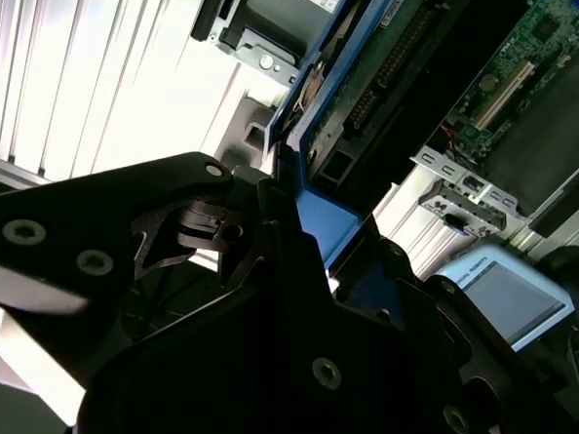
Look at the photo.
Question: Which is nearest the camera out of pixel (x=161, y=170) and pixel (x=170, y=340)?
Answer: pixel (x=170, y=340)

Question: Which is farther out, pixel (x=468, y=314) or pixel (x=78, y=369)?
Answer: pixel (x=468, y=314)

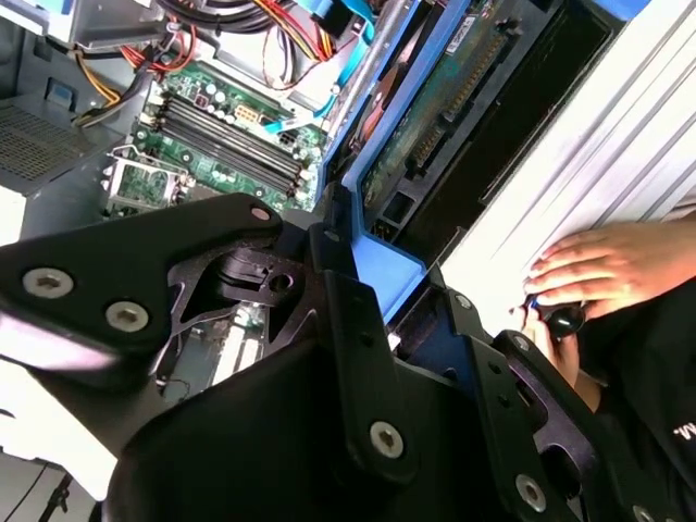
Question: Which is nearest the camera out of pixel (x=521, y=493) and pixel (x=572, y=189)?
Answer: pixel (x=521, y=493)

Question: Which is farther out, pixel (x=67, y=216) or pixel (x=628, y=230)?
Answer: pixel (x=628, y=230)

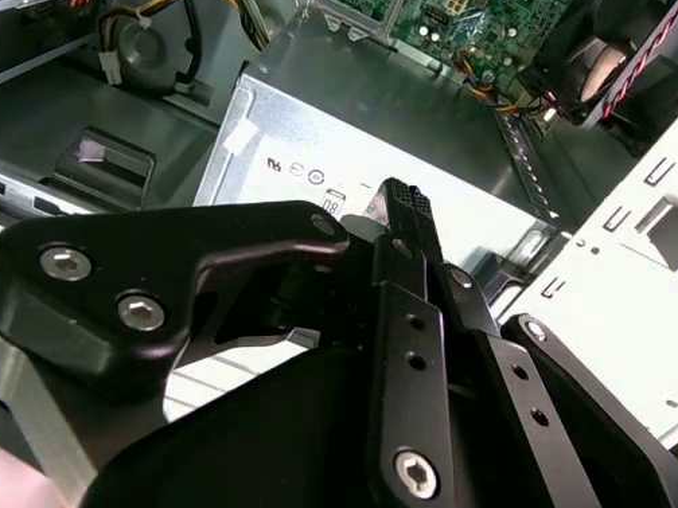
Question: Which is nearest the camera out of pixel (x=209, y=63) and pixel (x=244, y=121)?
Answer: pixel (x=244, y=121)

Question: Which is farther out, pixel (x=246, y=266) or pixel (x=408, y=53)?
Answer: pixel (x=408, y=53)

